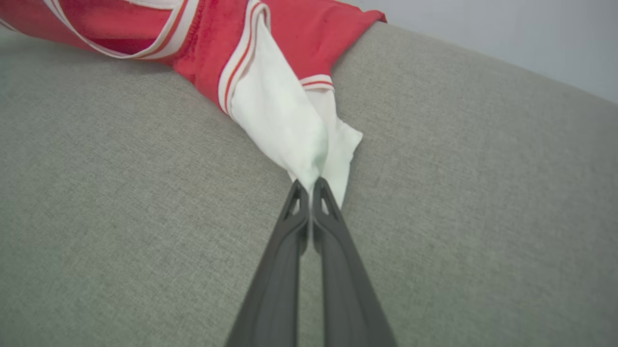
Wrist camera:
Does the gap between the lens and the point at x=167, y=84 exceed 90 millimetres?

Yep.

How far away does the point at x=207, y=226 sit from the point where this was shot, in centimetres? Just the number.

15.0

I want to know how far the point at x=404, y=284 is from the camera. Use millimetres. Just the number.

136

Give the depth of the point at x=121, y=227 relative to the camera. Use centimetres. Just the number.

15.0

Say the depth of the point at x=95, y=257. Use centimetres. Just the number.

14.2

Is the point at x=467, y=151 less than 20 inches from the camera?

Yep.

